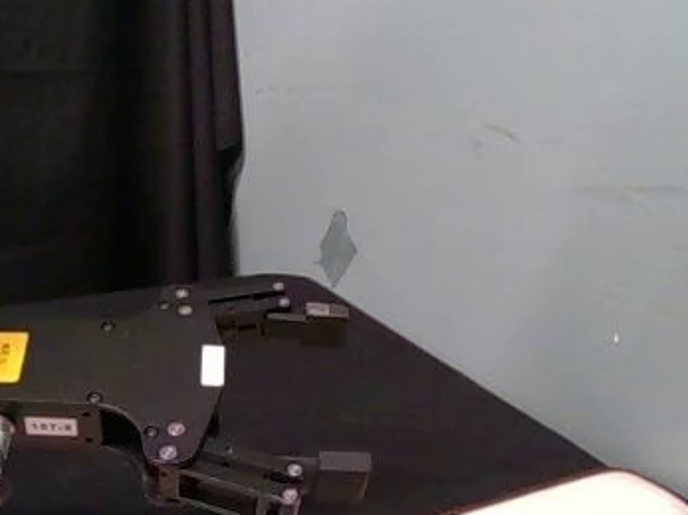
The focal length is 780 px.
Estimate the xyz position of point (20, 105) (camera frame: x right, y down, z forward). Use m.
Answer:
(-0.346, -0.162, 0.826)

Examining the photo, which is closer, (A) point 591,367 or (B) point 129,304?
(A) point 591,367

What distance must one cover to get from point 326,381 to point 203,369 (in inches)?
12.28

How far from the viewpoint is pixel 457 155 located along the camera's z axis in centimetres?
59.8

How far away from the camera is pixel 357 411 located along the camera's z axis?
1.766 feet

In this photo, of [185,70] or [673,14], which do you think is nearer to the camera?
[673,14]

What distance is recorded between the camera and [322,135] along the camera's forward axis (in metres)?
0.774

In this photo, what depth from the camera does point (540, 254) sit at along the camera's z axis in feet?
1.754

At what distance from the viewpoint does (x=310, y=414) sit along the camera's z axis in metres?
0.533

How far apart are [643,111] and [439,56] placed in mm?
191

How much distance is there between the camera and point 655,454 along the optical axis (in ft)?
1.524

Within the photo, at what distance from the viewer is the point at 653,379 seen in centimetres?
46.2

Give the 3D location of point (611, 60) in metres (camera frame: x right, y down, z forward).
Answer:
(0.154, -0.113, 0.467)

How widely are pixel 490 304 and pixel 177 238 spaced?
1.487 feet

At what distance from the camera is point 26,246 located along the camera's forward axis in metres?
0.863

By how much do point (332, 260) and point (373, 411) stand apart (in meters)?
0.275

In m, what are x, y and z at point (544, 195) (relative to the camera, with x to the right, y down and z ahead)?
(0.131, -0.040, 0.525)

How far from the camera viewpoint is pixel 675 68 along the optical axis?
1.417 feet

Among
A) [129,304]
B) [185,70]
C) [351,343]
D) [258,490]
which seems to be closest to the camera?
[258,490]

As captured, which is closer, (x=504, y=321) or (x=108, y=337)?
(x=108, y=337)

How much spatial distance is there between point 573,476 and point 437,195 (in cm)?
25.2

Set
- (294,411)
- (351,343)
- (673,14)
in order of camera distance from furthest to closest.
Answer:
(351,343) → (294,411) → (673,14)

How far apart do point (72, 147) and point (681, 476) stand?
2.293ft
